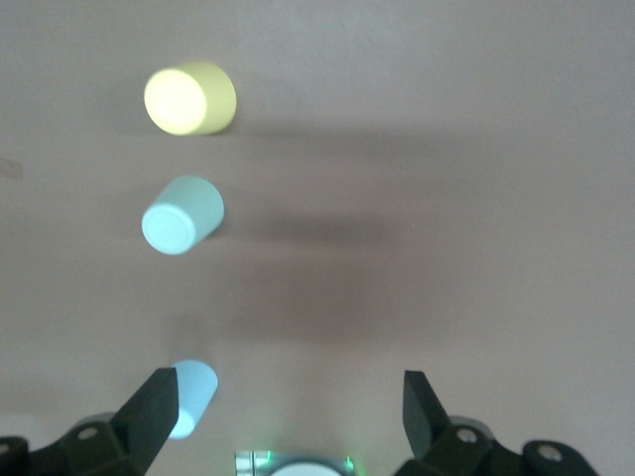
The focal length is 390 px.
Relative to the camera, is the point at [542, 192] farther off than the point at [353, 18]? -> yep
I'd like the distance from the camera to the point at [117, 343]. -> 0.556 metres
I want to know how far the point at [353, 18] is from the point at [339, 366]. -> 0.445 metres
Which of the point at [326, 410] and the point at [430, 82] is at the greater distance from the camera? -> the point at [326, 410]
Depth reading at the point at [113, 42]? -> 0.399 metres
